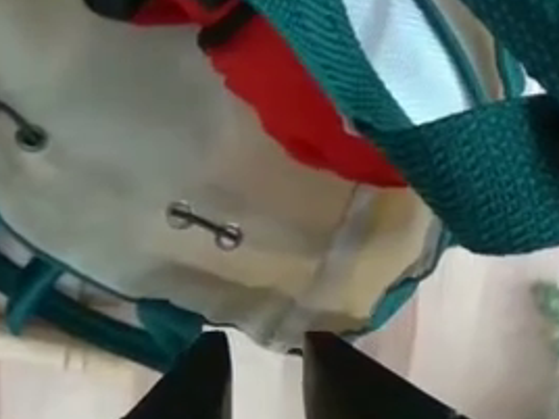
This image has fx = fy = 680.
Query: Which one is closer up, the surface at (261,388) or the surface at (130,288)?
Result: the surface at (130,288)
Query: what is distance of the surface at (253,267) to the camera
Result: 10.3 in
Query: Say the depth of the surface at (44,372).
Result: 10.7 in
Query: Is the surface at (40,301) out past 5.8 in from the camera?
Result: yep
